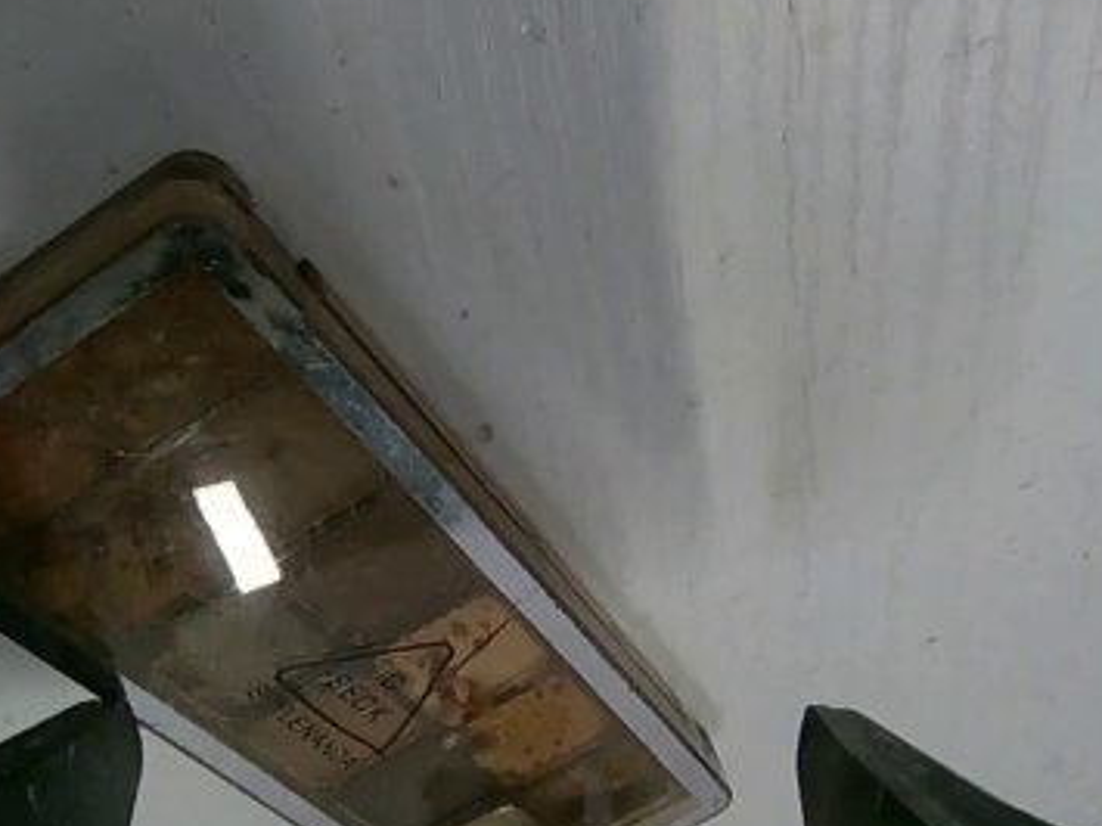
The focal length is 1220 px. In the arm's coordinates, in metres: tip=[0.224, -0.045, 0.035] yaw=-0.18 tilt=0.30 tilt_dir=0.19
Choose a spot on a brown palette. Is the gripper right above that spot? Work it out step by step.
Brown palette: pixel (259, 548)
Spot straight below the gripper: (433, 634)
Gap right in the picture ≈ -0.019 m
Gap up in the picture ≈ 0.020 m
Picture right, in the arm's axes = (cos(yaw), sin(yaw)) = (cos(-0.18), sin(-0.18)) = (0.984, -0.179)
Picture up, in the arm's axes = (-sin(yaw), cos(yaw)) = (0.179, 0.984)
Move = gap right · picture right + gap up · picture up = -0.019 · (0.984, -0.179) + 0.020 · (0.179, 0.984) = (-0.015, 0.023) m
New position = tip + move = (0.224, -0.045) + (-0.015, 0.023) = (0.209, -0.022) m
Distance to move = √((-0.015)² + 0.023²) = 0.027 m
Lined up (within 0.02 m)? 0.027 ≥ 0.02, so no
